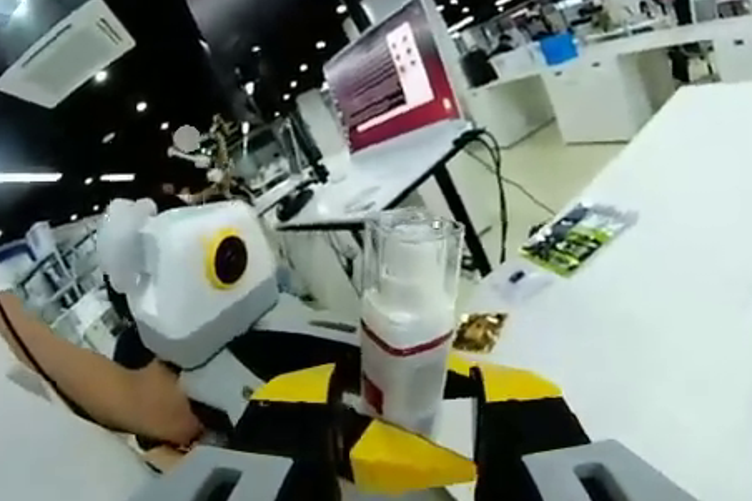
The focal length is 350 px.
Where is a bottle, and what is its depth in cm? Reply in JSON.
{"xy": [411, 253], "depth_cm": 10.3}
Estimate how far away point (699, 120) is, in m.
0.56
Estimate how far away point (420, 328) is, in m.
0.11
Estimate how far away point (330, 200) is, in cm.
57.9
